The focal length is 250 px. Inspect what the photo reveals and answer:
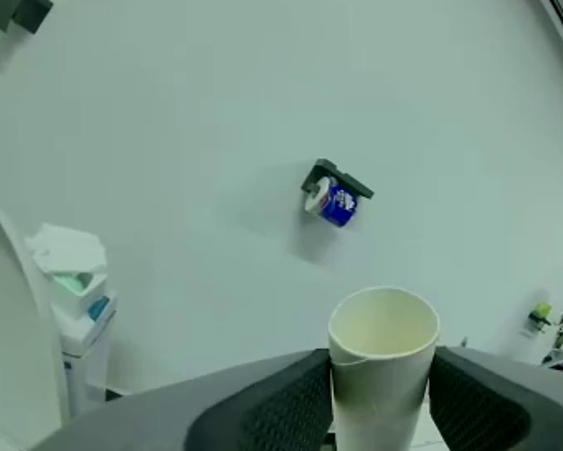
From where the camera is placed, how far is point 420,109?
69.1 centimetres

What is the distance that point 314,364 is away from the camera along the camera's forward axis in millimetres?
96

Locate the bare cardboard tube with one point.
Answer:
(383, 354)

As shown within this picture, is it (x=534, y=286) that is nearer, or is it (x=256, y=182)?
(x=256, y=182)

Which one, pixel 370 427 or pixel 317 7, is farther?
pixel 317 7

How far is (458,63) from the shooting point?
0.66 meters

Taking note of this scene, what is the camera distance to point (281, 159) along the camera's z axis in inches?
27.48

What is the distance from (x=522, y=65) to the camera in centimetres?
66.2

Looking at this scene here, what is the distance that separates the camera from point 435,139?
72.0 cm

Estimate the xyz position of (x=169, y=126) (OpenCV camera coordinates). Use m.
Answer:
(-0.300, -0.249, 0.649)

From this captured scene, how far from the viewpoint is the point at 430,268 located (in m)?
0.84

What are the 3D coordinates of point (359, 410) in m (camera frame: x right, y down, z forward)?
(0.029, 0.085, 0.095)

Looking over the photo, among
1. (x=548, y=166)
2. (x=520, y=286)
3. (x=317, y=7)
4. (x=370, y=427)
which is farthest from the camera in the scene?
(x=520, y=286)

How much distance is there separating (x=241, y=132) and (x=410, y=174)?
0.54 m

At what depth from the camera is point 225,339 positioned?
2.646ft

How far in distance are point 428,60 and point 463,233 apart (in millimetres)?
693

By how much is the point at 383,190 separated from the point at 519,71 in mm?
922

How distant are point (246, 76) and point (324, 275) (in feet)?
2.04
